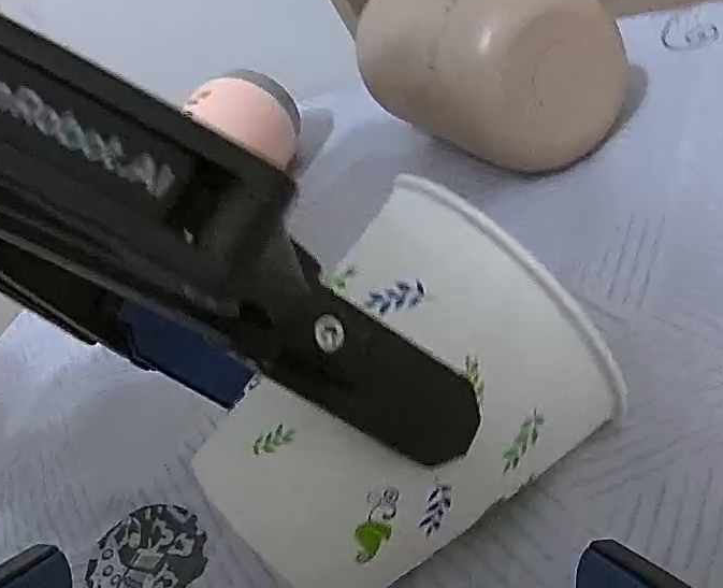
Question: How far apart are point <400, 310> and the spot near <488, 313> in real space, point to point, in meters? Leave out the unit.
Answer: 0.018

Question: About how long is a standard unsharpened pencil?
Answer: A standard unsharpened pencil is about 19 centimetres (7.5 inches) long.

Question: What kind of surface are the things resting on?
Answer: A pale surface with printed patterns

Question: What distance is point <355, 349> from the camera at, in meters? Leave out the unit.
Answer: 0.134

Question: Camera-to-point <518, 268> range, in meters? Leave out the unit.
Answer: 0.158

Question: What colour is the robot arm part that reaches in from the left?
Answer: Black

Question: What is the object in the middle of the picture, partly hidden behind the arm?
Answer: A paper cup with leaf prints

